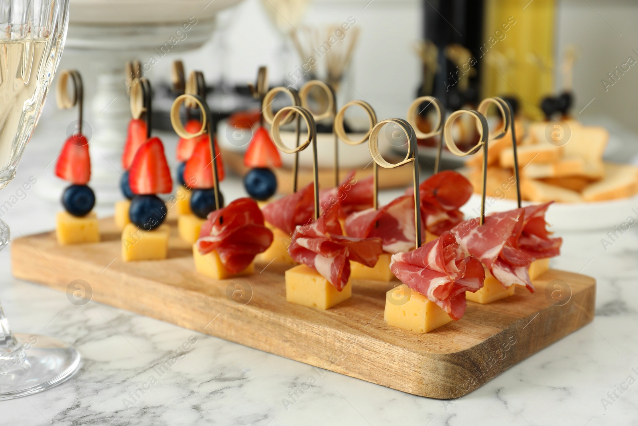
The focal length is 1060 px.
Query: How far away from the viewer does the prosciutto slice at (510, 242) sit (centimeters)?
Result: About 50.6cm.
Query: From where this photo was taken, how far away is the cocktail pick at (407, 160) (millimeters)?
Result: About 472mm.
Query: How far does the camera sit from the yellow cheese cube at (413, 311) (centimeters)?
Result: About 46.9cm.
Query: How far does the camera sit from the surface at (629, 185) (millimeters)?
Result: About 686mm.
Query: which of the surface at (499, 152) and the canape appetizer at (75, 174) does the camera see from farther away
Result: The surface at (499, 152).
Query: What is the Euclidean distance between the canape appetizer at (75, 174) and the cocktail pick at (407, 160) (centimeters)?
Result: About 22.4cm.
